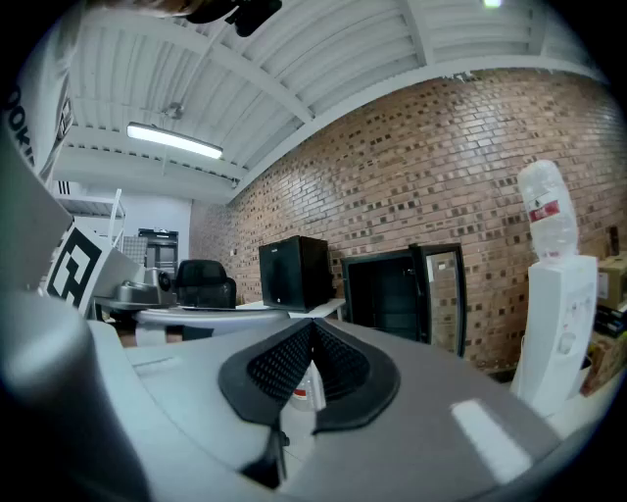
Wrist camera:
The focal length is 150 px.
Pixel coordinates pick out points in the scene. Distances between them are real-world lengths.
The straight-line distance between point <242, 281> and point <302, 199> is 161.0 centimetres.
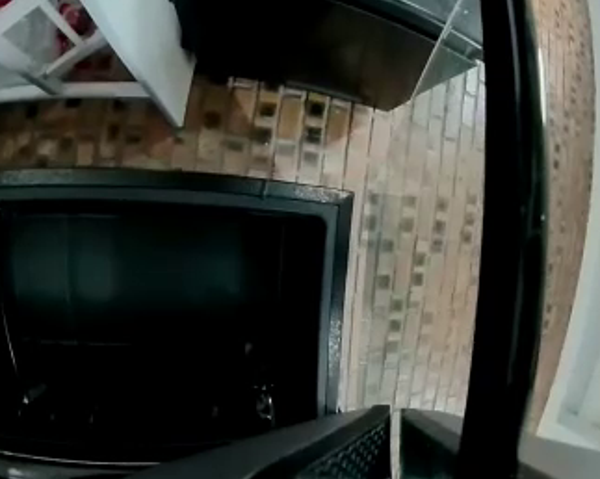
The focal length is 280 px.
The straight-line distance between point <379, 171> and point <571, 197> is 98.7 centimetres.
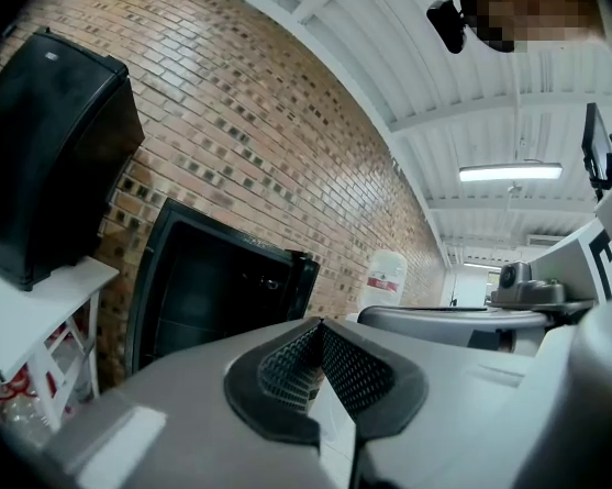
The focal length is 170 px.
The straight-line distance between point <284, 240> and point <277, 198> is 21.1 centimetres.
